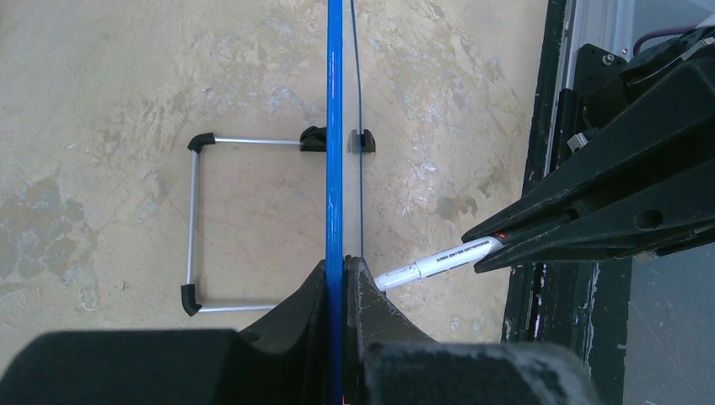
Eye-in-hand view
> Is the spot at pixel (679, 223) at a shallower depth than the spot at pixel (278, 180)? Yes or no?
Yes.
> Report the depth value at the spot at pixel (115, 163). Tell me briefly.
Maybe 31.1cm.
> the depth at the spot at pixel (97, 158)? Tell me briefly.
Looks like 30.8cm.
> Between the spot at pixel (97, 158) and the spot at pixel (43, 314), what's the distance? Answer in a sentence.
That's roughly 13.0cm.
